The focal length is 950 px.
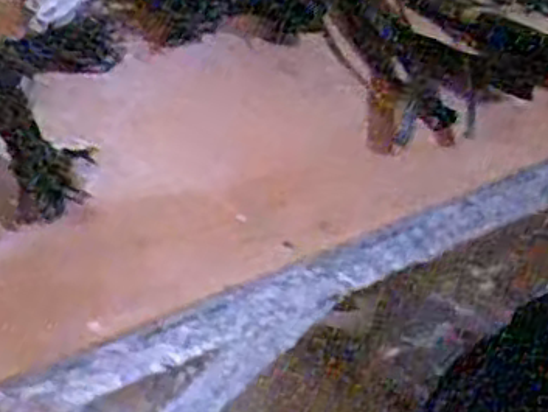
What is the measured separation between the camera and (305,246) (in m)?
0.673

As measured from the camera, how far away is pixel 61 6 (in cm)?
73.2

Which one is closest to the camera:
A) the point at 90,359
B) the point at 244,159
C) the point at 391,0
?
the point at 90,359

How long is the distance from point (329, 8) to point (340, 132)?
107mm

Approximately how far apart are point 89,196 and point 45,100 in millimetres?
80

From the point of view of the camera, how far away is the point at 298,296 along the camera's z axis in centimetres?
70.5

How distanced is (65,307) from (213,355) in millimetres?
143

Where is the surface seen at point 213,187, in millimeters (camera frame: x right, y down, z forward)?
(-44, -14, 689)

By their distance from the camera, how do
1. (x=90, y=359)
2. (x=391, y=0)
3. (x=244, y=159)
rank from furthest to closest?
1. (x=391, y=0)
2. (x=244, y=159)
3. (x=90, y=359)

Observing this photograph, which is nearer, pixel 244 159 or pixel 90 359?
pixel 90 359

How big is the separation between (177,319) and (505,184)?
0.271 m

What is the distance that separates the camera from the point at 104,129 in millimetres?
690

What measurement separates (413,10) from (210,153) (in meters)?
0.216

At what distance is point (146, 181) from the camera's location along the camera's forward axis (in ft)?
2.240

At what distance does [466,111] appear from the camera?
0.732 metres

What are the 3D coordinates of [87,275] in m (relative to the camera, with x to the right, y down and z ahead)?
(-0.124, 0.047, 0.641)

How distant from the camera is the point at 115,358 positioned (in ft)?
2.146

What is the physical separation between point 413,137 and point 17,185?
0.960 feet

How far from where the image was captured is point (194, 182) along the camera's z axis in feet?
2.260

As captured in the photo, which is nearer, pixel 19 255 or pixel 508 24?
pixel 19 255

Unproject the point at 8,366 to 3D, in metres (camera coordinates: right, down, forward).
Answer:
(-0.169, 0.102, 0.612)

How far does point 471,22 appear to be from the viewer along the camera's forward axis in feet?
2.539

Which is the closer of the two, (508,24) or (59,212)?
(59,212)
